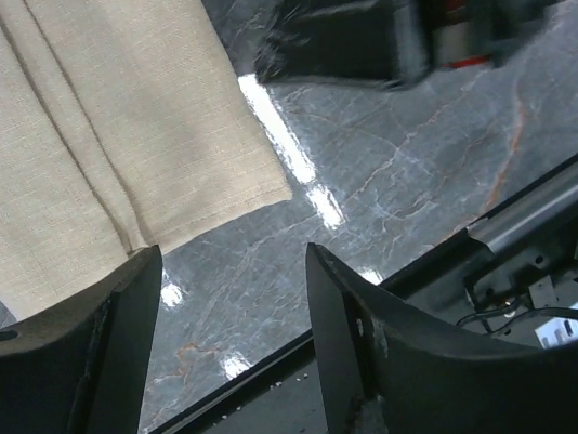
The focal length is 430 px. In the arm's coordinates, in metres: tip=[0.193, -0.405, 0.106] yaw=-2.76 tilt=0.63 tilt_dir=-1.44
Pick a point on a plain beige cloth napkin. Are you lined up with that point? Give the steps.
Plain beige cloth napkin: pixel (71, 127)
Where the gripper would land if lowered vertically: (206, 196)
Offset right in the picture ≈ -0.066 m
Offset up in the picture ≈ 0.039 m
Picture right, in the arm's axes = (cos(yaw), sin(yaw)) = (cos(-2.76), sin(-2.76)) = (-0.928, -0.372)
Picture up, in the arm's axes = (-sin(yaw), cos(yaw)) = (0.372, -0.928)
Move = offset right × picture right + offset up × picture up = -0.066 × (-0.928, -0.372) + 0.039 × (0.372, -0.928) = (0.076, -0.012) m
Goal = tip + move = (0.193, -0.405) + (0.076, -0.012) = (0.269, -0.417) m
Distance to move = √(0.076² + (-0.012)²) = 0.077 m
Lined up (within 0.02 m)? 0.077 ≥ 0.02, so no
